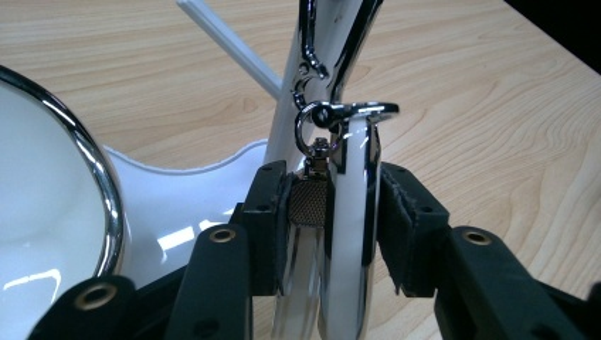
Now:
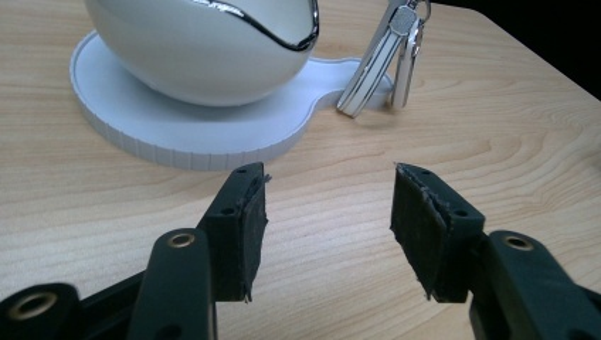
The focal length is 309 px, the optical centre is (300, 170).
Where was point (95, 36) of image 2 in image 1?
out of view
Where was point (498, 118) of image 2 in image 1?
[479, 168]
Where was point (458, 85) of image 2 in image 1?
[423, 119]
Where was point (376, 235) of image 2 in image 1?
out of view
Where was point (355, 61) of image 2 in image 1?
[261, 145]
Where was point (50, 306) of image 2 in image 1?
on the gripper
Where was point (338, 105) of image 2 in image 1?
hidden
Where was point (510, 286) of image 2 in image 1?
on the gripper
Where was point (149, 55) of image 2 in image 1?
out of view
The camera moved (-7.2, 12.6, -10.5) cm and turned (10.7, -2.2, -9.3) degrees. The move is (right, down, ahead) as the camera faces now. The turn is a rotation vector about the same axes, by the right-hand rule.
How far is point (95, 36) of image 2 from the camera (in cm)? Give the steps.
Same point in image 1: out of view, so can't triangulate
Depth ≈ 22.3 cm
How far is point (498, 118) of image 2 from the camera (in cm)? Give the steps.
Same point in image 1: (479, 168)
Lens distortion: small
With the camera's turn undone = (479, 168) rotated by (-10.7, 2.2, 9.3) degrees = (493, 258)
Shift in y = 258 − 118 = 140 px
Pixels from centre = 258 − 170 = 88 px
Depth = (focal length × move down − pixels from centre × move ahead) / shift = (309 × 12.6 − 88 × (-10.5)) / 140 = (3893.4 − (-924)) / 140 = 4817.4 / 140 = 34.4 cm
